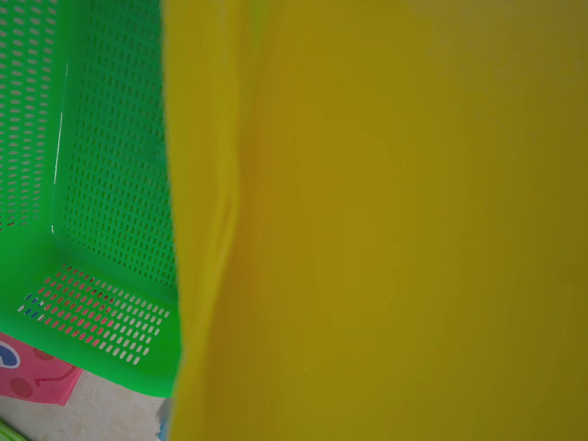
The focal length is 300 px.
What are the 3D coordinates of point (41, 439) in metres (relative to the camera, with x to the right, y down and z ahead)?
(-0.443, 0.358, 0.457)

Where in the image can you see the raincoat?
[433, 221]

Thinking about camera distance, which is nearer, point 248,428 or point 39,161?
point 248,428

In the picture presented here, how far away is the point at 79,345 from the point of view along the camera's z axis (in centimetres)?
25.9

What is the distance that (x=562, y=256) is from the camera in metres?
0.161

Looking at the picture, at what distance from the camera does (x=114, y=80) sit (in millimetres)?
256

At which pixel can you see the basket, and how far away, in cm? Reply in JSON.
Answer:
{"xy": [1, 130], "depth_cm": 22.2}

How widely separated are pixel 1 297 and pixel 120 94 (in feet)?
0.703

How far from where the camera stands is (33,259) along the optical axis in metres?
0.285

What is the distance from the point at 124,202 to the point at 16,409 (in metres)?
0.448

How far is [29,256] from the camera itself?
11.09 inches

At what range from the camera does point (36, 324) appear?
0.253 meters

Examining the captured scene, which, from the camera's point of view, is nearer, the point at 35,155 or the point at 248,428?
the point at 248,428

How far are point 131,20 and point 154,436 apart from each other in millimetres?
525

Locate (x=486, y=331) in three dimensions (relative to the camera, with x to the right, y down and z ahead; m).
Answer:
(0.092, 0.050, 0.155)

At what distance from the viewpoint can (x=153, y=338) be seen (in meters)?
0.291

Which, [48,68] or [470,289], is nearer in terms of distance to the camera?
[470,289]

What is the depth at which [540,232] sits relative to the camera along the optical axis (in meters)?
0.163

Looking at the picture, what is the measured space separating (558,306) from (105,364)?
33.5cm
